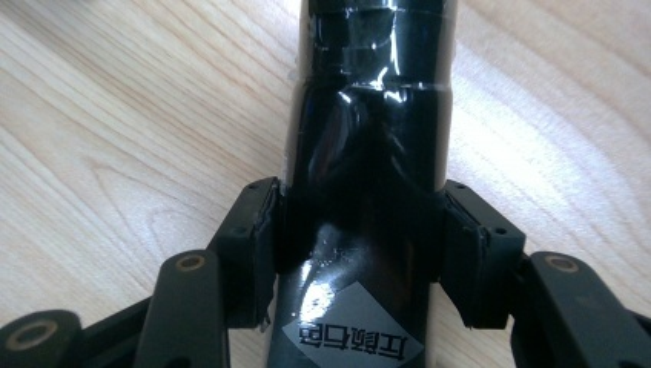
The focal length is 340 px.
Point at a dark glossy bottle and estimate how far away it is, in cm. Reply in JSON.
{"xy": [358, 253], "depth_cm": 7.7}
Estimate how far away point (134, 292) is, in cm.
12.6
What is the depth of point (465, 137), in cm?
11.0
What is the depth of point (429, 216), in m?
0.080
